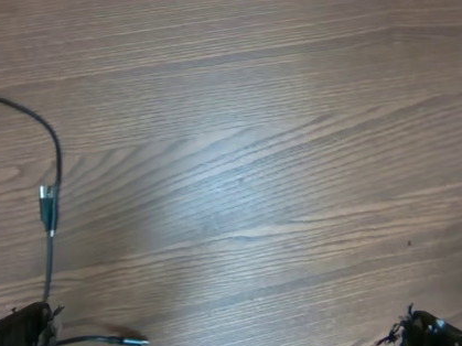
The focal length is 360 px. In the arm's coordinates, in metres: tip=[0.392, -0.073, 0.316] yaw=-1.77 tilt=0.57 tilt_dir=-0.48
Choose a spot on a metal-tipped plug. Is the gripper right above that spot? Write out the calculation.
Metal-tipped plug: pixel (47, 191)
Spot straight below the gripper: (183, 252)
Offset right in the image ~ -0.148 m
Offset up in the image ~ 0.067 m
Image right, in the arm's axes = (cos(yaw), sin(yaw)) = (cos(-1.77), sin(-1.77)) = (-0.198, -0.980)
Image up, in the arm's axes = (-sin(yaw), cos(yaw)) = (0.980, -0.198)
Move = offset right * image right + offset up * image up = -0.148 * (-0.198, -0.980) + 0.067 * (0.980, -0.198) = (0.095, 0.132) m
New position = tip + move = (0.392, -0.073) + (0.095, 0.132) = (0.487, 0.059) m
Length of the move = sqrt(0.095**2 + 0.132**2) = 0.163 m
Lined up (within 0.02 m)? 0.163 >= 0.02, so no
